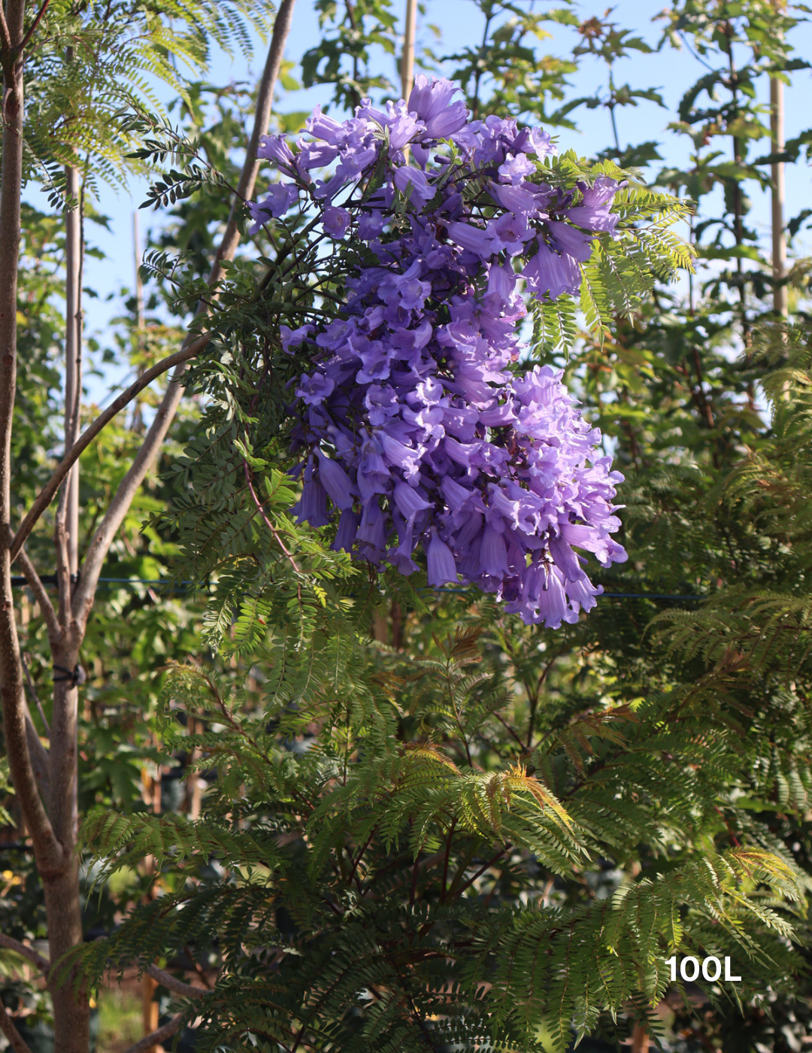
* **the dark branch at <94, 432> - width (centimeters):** 0.8
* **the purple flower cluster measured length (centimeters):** 36.4
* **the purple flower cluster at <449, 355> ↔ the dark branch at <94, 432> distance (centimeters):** 29.3
